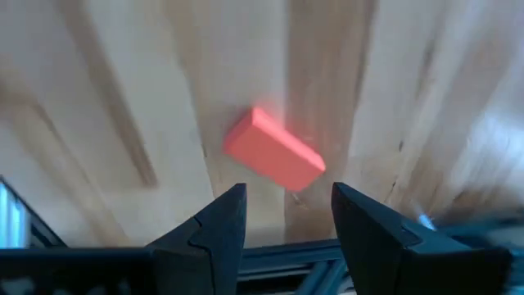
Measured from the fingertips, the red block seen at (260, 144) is 5.3 cm away.
